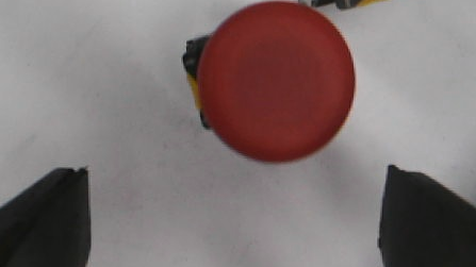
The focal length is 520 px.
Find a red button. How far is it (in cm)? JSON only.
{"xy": [275, 68], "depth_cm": 12.4}
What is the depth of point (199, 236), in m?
0.203
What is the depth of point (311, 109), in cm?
12.6
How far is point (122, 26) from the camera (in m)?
0.194
